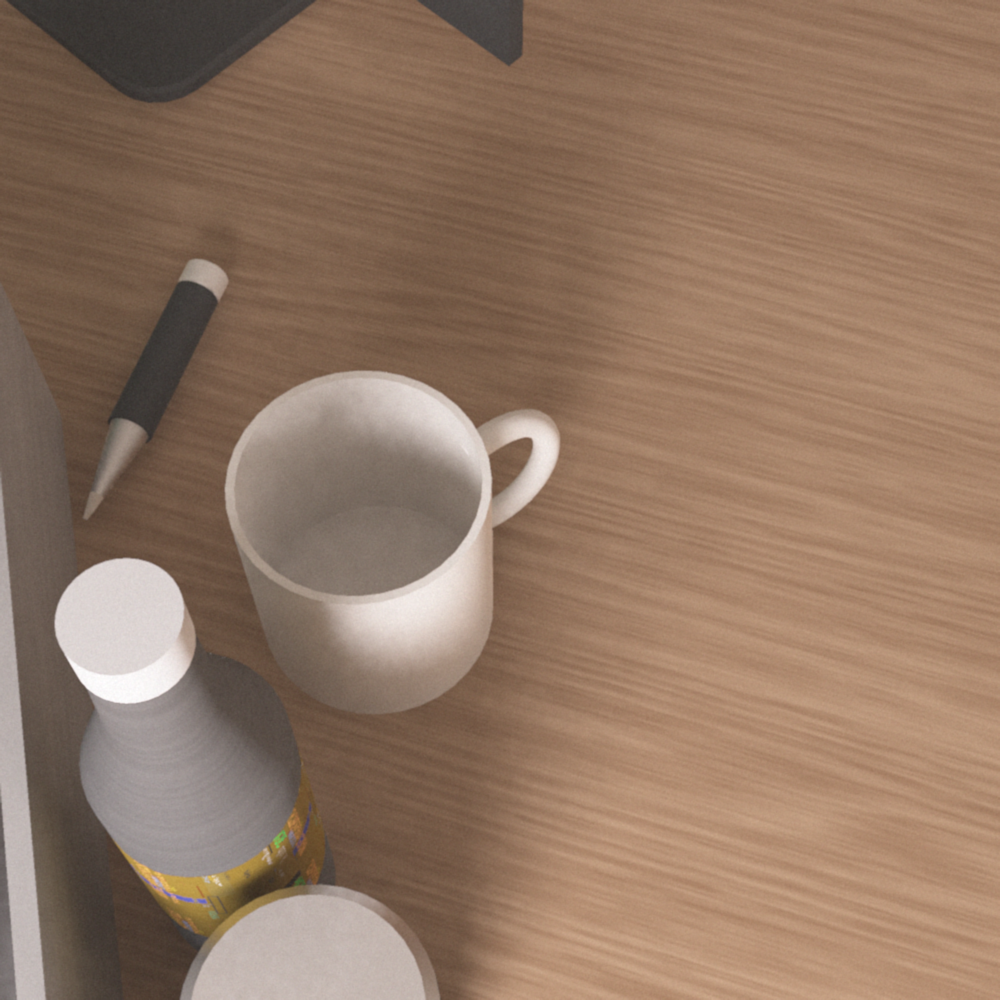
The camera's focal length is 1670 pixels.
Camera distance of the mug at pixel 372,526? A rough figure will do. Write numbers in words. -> sixty-six centimetres
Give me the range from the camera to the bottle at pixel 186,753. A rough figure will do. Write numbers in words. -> forty-three centimetres
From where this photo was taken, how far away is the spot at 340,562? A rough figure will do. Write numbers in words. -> sixty-five centimetres
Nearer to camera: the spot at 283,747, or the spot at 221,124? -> the spot at 283,747
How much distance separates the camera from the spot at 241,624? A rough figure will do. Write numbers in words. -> sixty-four centimetres
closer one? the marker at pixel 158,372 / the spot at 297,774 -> the spot at 297,774
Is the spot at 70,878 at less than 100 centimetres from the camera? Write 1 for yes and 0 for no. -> 1
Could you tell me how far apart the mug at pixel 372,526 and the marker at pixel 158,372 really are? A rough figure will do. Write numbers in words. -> eleven centimetres
